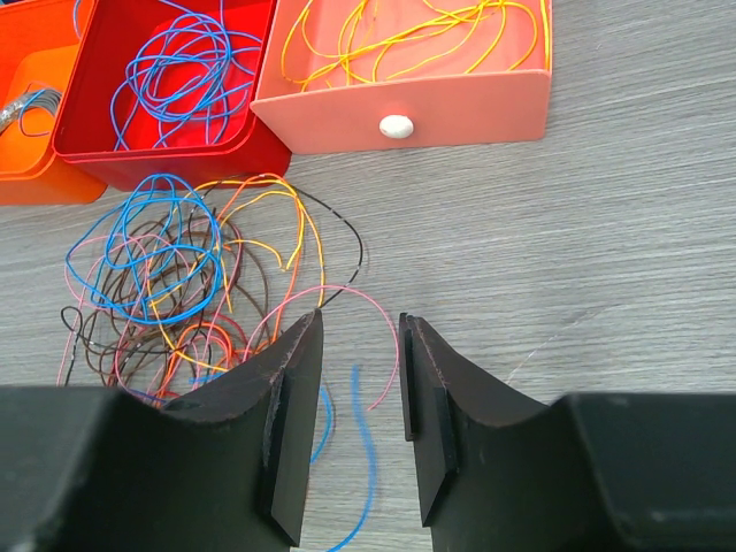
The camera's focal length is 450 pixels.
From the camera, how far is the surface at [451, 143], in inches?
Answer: 12.1 in
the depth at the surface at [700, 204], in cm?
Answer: 25.4 cm
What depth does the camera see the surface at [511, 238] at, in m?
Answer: 0.282 m
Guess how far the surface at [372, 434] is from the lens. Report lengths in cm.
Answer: 27.6 cm
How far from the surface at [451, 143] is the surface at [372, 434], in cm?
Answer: 19.8 cm
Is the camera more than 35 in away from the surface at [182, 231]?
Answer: No
